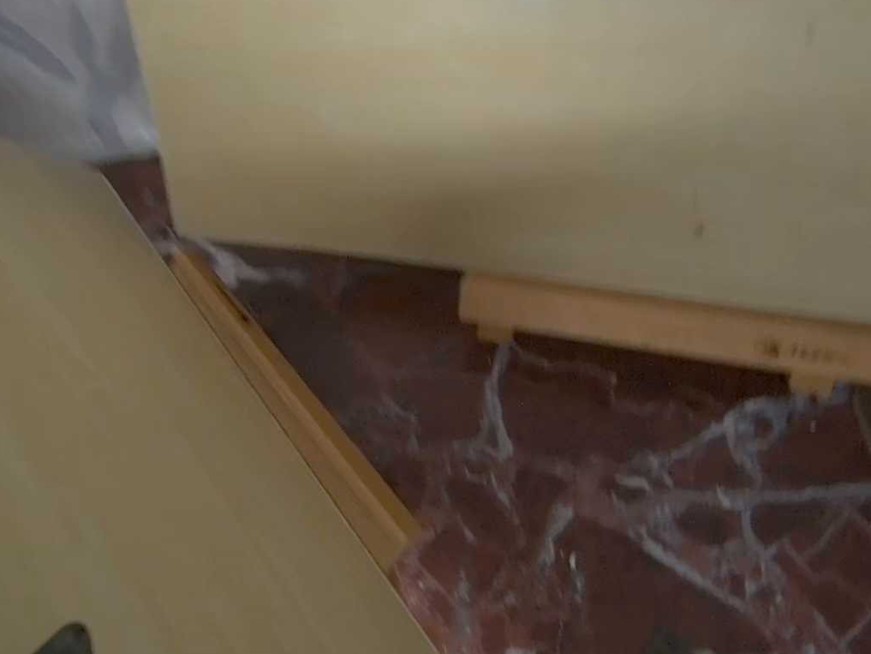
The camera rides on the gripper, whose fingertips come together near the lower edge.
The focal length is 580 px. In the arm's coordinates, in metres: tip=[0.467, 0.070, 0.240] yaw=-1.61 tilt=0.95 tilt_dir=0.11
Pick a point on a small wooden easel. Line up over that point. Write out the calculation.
Small wooden easel: pixel (822, 354)
Spot straight below the gripper: (450, 640)
Error right in the image ≈ 0.173 m
Error up in the image ≈ 0.107 m
Image right, in the arm's axes = (cos(yaw), sin(yaw)) = (cos(-1.61), sin(-1.61)) = (-0.039, -0.999)
Image up, in the arm's axes = (-sin(yaw), cos(yaw)) = (0.999, -0.039)
Move = error right × image right + error up × image up = 0.173 × (-0.039, -0.999) + 0.107 × (0.999, -0.039) = (0.100, -0.177) m
Target = tip + move = (0.467, 0.070) + (0.100, -0.177) = (0.567, -0.107) m
Distance to move = √(0.100² + (-0.177)²) = 0.203 m
Already lined up (within 0.02 m)? 0.203 ≥ 0.02, so no
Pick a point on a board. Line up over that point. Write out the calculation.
Board: pixel (783, 57)
Spot straight below the gripper: (450, 640)
Error right in the image ≈ 0.139 m
Error up in the image ≈ 0.178 m
Image right, in the arm's axes = (cos(yaw), sin(yaw)) = (cos(-1.61), sin(-1.61)) = (-0.039, -0.999)
Image up, in the arm's axes = (-sin(yaw), cos(yaw)) = (0.999, -0.039)
Move = error right × image right + error up × image up = 0.139 × (-0.039, -0.999) + 0.178 × (0.999, -0.039) = (0.172, -0.146) m
Target = tip + move = (0.467, 0.070) + (0.172, -0.146) = (0.639, -0.076) m
Distance to move = √(0.172² + (-0.146)²) = 0.226 m
Already lined up (within 0.02 m)? 0.226 ≥ 0.02, so no
